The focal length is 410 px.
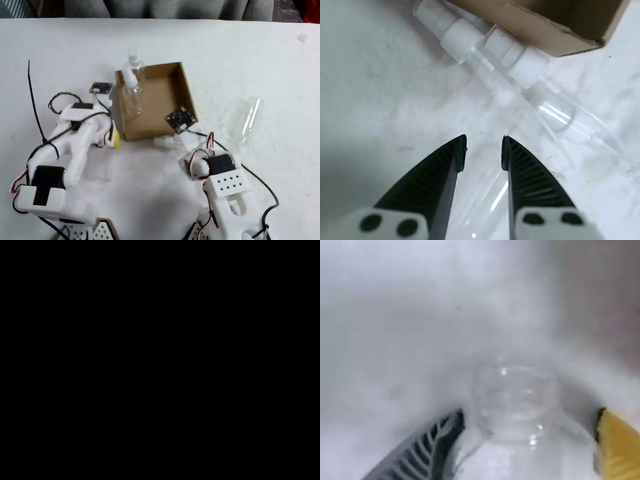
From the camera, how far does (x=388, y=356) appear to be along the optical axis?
4.47 inches

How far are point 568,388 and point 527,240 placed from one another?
0.140 feet

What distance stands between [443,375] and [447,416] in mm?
13

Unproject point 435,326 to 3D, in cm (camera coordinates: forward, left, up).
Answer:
(11.0, 1.2, 0.9)

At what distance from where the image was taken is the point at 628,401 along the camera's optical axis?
117 mm

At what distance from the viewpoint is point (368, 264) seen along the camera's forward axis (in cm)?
10.4

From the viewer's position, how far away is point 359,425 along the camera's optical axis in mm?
123

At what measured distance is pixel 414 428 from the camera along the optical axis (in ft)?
0.40

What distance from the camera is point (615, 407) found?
0.386ft

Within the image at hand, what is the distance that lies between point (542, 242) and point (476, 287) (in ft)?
0.07

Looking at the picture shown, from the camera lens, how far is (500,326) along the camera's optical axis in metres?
0.11

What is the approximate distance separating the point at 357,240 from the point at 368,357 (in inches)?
1.20

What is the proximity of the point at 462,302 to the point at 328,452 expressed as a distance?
62 mm

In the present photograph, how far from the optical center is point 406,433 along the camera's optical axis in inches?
4.88

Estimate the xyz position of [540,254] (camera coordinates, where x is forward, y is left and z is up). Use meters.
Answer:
(0.101, -0.015, 0.026)

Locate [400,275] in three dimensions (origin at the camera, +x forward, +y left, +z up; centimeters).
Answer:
(10.4, 2.0, 2.1)

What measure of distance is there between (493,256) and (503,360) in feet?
0.09

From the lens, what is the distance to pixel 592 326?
4.25 inches
